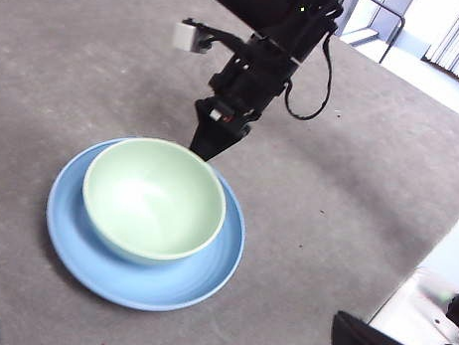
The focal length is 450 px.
**Question:** Q: in the tool frame, how should the end effector translate to align with the small white tag-like block at x=187, y=37?
**Answer:** 0.8 inches right; 3.3 inches up

**Question:** How far should the end effector advance along its axis to be level with the small white tag-like block at x=187, y=37?
**Answer:** 16.2 inches

